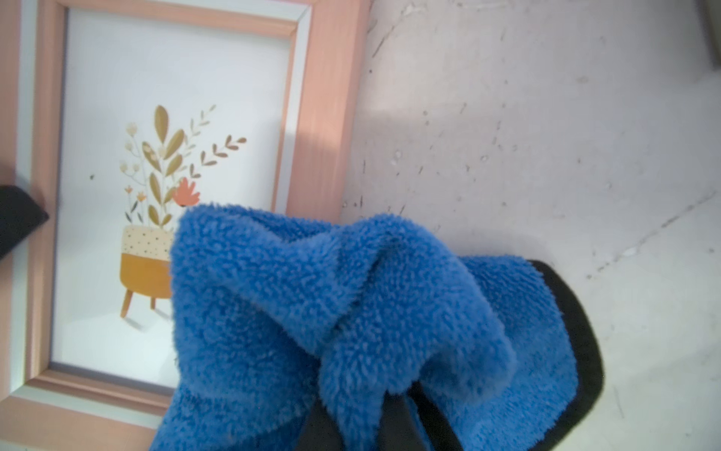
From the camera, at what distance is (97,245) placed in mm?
120

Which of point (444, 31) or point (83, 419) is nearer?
point (444, 31)

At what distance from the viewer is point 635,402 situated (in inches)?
4.20

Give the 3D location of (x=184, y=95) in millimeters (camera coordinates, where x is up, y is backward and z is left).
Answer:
(51, -110, 75)

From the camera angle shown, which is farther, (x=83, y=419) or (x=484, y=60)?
(x=83, y=419)

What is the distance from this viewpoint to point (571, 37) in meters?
0.095

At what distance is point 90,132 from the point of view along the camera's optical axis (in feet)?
0.377

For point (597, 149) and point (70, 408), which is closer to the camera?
point (597, 149)

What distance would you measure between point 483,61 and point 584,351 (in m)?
0.118

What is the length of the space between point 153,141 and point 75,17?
6.0 cm

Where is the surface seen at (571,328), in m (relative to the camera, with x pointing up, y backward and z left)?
(-0.041, -0.104, -0.089)

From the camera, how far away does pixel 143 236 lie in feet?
0.386

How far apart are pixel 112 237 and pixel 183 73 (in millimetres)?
79

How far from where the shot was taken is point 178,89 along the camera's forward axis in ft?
0.360

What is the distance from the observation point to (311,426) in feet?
0.203

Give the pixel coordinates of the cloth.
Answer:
(296, 297)

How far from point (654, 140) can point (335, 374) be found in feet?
0.461

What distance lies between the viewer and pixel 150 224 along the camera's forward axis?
0.117m
